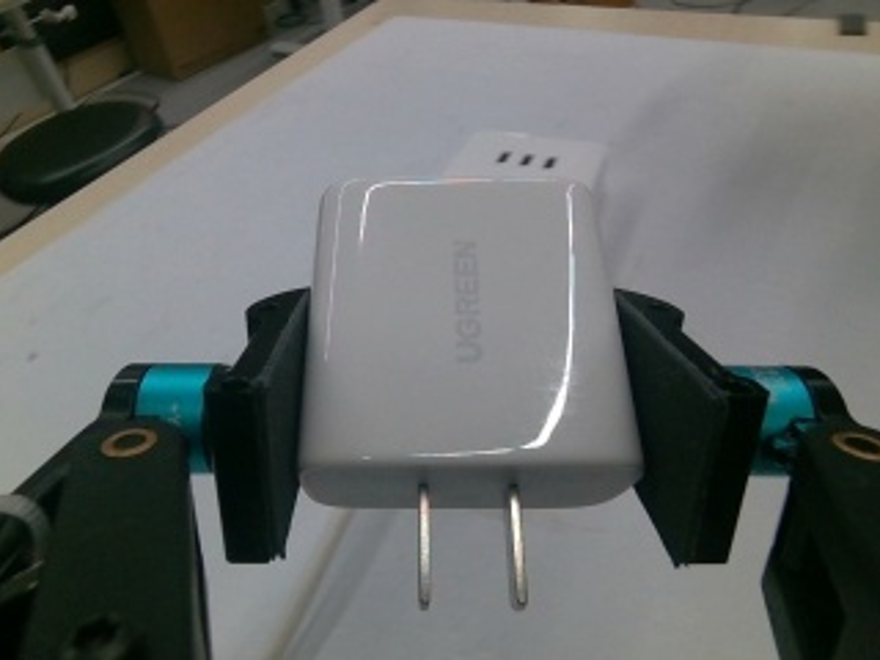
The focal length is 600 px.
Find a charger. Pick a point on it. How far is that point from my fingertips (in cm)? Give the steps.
Where the fingertips would meet: pixel (455, 369), depth ≈ 11.4 cm
Charger: pixel (471, 413), depth ≈ 8.5 cm
Ahead = object depth − fingertip depth = 8.5 − 11.4 = -2.9 cm
Right of the fingertips ≈ 0.0 cm
Down from the fingertips ≈ 0.4 cm
Straight-line distance = √(ahead² + right² + down²) = √((-2.9)² + 0.0² + 0.4²) = 2.9 cm
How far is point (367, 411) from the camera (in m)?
0.086
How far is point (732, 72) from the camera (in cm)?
47.3
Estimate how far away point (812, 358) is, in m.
0.265
